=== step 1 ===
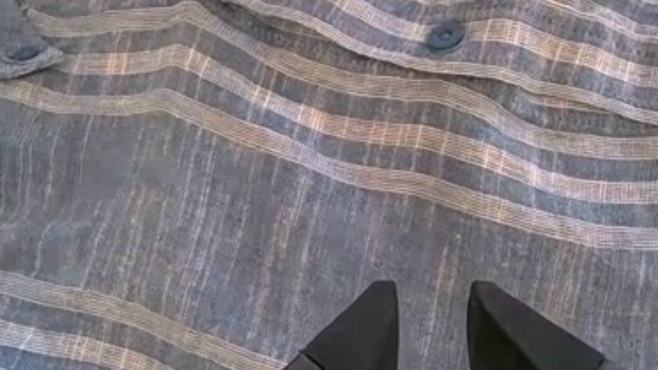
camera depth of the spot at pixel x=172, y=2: 22 cm.
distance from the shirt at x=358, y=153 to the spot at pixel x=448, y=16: 6 cm.
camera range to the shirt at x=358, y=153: 20 cm.
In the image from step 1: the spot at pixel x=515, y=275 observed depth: 18 cm.
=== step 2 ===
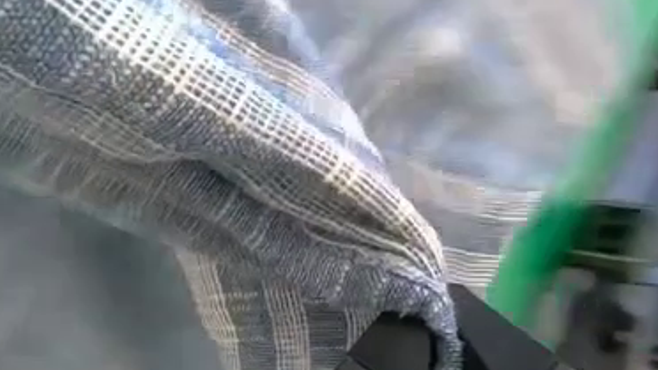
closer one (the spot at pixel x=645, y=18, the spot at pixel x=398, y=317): The spot at pixel x=398, y=317.
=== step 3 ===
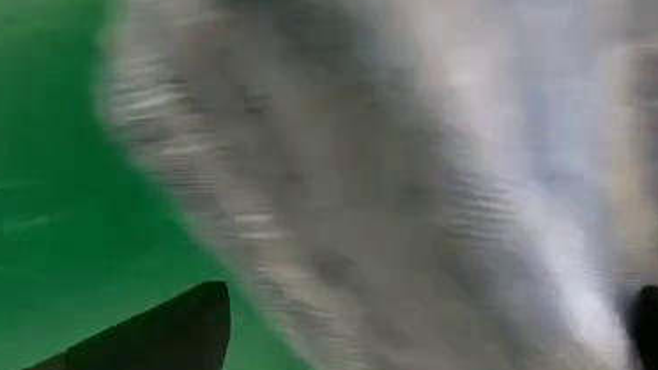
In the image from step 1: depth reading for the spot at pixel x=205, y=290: 20 cm.
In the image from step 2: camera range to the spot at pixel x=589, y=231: 36 cm.
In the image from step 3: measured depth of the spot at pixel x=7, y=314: 13 cm.
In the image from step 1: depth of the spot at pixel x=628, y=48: 19 cm.
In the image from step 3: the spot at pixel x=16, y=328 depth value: 13 cm.
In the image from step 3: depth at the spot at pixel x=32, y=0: 13 cm.
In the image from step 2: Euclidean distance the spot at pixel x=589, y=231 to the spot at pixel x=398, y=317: 32 cm.
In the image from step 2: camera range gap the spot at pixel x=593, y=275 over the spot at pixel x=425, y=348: 28 cm.
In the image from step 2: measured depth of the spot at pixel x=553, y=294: 36 cm.
